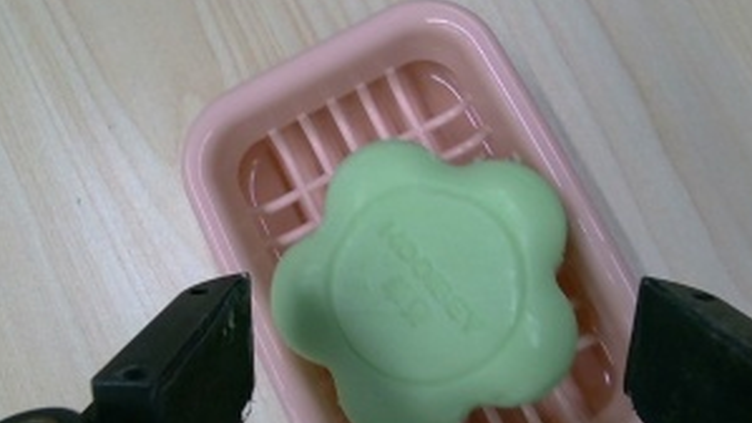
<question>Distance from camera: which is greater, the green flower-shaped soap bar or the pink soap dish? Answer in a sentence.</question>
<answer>Of the green flower-shaped soap bar and the pink soap dish, the more remote from the camera is the pink soap dish.</answer>
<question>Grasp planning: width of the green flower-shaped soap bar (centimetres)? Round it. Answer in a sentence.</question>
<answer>To fit around the green flower-shaped soap bar, the fingers should spread 6 cm.</answer>
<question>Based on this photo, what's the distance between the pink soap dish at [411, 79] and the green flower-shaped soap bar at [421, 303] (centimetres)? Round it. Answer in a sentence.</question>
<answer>Going straight from the pink soap dish at [411, 79] to the green flower-shaped soap bar at [421, 303] covers 8 cm.</answer>
